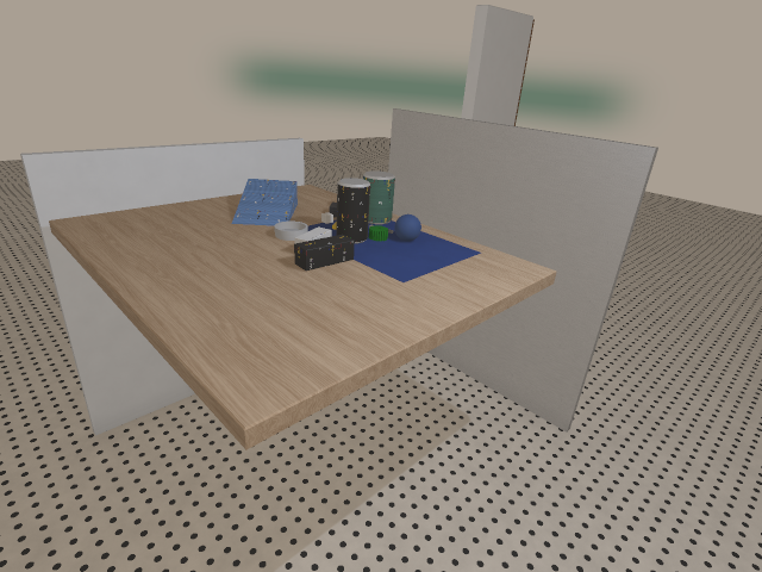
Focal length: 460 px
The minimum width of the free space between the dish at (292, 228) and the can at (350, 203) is 0.060 m.
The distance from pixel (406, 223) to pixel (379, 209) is 0.130 m.
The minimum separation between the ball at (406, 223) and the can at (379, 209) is 0.082 m.
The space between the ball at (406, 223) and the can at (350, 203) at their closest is 0.057 m.
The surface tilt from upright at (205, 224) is 90°.
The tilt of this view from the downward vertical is 65°.
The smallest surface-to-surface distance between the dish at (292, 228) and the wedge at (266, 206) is 0.026 m.
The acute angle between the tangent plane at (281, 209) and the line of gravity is 71°.
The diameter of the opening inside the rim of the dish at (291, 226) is 0.060 m.
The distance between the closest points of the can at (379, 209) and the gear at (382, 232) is 0.071 m.
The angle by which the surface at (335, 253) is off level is 90°.
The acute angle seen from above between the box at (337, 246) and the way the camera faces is 48°.
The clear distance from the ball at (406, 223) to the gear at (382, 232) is 0.013 m.
